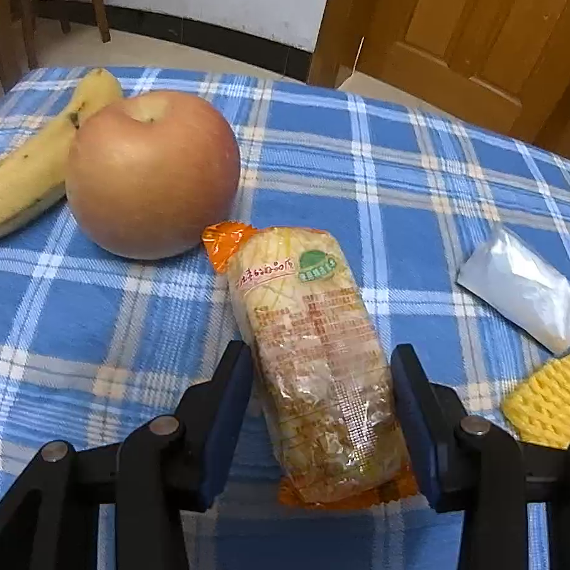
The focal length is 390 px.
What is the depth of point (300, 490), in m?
0.09
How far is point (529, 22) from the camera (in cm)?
101.9
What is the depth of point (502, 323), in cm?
17.7
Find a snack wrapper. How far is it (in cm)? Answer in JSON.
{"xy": [318, 366], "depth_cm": 10.7}
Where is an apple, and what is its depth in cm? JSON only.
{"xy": [152, 174], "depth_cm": 11.7}
